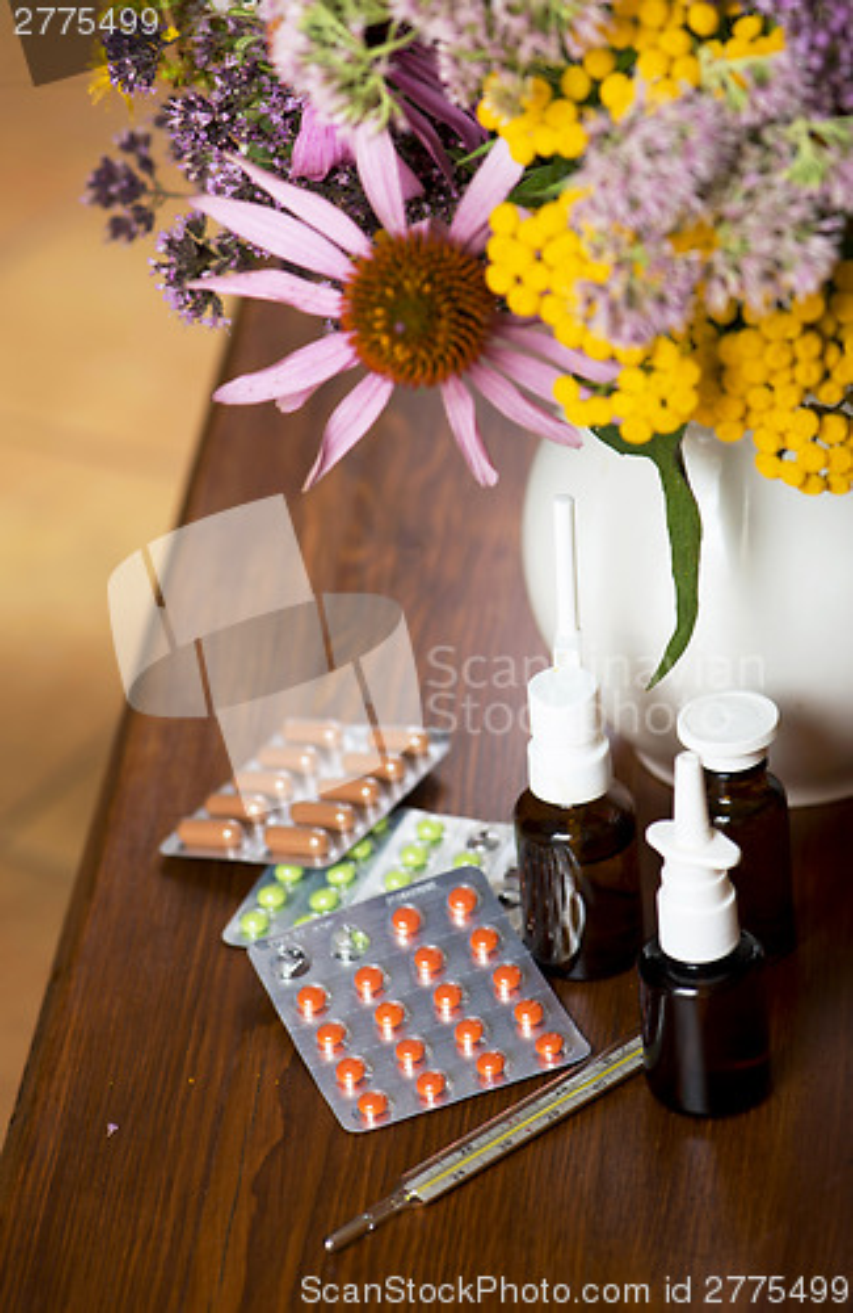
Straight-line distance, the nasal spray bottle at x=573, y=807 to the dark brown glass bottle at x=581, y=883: 23 millimeters.
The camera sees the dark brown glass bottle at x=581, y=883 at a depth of 726 millimeters.
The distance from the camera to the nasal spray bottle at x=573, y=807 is 715 millimeters.
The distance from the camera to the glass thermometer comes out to 696 millimeters.
